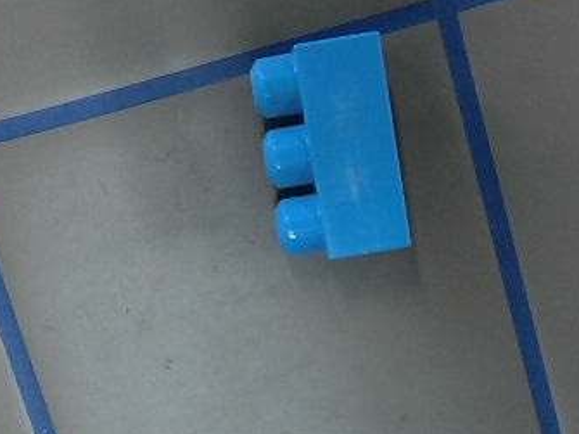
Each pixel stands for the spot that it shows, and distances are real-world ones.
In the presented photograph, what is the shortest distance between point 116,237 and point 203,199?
4.5 centimetres

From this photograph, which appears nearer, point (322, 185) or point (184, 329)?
point (322, 185)

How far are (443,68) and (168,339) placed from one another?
18.5 cm

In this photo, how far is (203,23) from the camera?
37.4 cm

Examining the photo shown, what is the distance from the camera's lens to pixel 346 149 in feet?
1.153

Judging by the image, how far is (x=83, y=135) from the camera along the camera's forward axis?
14.77 inches

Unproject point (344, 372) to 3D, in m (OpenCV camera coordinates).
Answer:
(0.027, 0.077, 0.394)

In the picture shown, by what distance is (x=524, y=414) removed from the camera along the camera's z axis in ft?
1.313

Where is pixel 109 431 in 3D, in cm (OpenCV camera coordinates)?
(-8.8, 10.5, 39.0)

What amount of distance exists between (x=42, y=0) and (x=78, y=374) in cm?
17.6

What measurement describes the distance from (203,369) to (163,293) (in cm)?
4.2

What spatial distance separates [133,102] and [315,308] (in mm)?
131

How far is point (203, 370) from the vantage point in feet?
1.277

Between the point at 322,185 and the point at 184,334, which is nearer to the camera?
the point at 322,185

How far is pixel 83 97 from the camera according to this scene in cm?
37.3

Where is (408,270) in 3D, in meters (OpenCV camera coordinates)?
(0.058, 0.026, 0.390)

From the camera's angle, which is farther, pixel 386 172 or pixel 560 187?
pixel 560 187

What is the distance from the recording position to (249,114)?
14.92 inches

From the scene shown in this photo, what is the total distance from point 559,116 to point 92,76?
0.727ft

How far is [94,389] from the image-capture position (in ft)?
1.271

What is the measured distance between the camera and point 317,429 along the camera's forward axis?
39.5cm
